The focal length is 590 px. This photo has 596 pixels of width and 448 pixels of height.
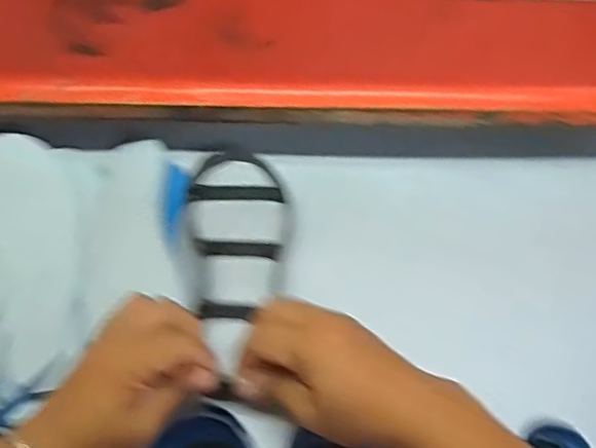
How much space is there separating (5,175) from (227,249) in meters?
0.240

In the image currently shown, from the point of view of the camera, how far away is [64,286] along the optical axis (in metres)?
0.509

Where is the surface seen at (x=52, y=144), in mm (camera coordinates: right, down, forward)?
(-240, -78, 580)

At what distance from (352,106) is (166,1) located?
0.618 ft

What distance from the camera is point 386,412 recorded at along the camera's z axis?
33.8cm

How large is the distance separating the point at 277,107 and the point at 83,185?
0.648 ft

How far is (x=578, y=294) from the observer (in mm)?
486

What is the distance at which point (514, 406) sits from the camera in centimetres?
48.4

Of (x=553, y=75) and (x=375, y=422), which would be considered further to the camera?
(x=553, y=75)

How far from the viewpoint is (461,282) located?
52.3cm

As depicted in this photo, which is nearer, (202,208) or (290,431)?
(290,431)

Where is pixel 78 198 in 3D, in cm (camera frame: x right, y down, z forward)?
(-20.5, -2.3, 55.3)

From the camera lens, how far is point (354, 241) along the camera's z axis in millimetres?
539

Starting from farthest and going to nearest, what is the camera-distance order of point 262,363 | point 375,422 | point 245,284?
point 245,284, point 262,363, point 375,422

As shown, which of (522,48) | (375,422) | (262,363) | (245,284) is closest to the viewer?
(375,422)

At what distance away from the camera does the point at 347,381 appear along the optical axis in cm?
34.1

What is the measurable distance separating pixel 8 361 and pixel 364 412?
0.991 feet

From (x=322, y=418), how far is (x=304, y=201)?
0.763 feet

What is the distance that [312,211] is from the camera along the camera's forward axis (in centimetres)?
53.6

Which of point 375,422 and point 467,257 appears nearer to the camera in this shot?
point 375,422

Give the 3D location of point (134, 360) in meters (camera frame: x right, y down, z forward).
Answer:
(-0.100, 0.083, 0.362)

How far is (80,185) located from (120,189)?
0.129 ft

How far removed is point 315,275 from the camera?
53.4cm
